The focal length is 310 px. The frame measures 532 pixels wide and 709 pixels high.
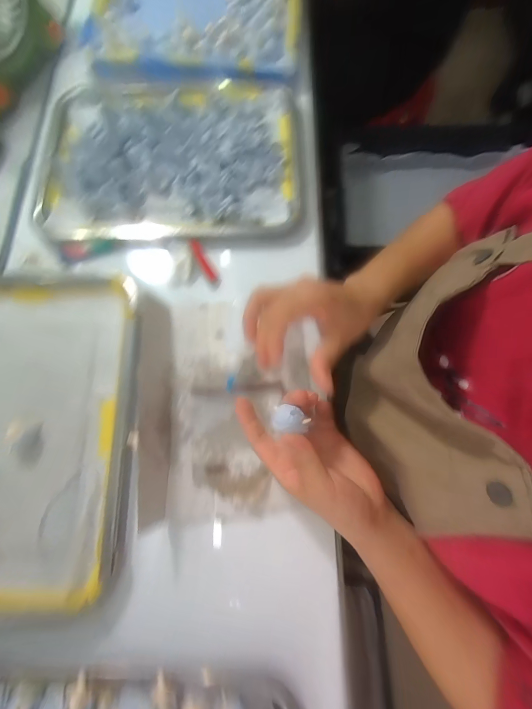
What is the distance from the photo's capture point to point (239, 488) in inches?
12.31

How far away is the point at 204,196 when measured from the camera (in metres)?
0.40

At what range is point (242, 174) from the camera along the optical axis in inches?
16.26

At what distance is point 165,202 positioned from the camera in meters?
0.41

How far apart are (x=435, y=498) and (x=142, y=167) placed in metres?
0.49

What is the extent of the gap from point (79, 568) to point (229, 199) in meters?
0.43

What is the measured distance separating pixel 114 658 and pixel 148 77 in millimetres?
702

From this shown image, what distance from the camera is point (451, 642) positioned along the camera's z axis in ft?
0.81

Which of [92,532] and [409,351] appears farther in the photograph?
[92,532]

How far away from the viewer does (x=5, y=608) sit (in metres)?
0.28

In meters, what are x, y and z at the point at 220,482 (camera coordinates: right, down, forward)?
(-0.046, 0.130, 0.315)

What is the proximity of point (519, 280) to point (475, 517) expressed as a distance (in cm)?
15.8

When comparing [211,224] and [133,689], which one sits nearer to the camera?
[133,689]

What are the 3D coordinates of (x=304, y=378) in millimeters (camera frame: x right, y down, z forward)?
(44, 27, 354)

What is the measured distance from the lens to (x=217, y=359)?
0.35 m

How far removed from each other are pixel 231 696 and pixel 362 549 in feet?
0.53

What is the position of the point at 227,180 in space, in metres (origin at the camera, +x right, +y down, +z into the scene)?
(-0.050, -0.230, 0.407)

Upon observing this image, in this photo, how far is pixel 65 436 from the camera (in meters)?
0.33

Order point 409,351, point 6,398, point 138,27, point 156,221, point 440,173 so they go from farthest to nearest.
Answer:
point 440,173, point 138,27, point 156,221, point 6,398, point 409,351

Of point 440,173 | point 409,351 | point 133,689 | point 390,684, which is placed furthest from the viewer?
point 390,684

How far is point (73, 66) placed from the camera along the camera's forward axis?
0.45 meters

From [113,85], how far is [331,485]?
24.20 inches

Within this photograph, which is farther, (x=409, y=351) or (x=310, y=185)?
(x=310, y=185)
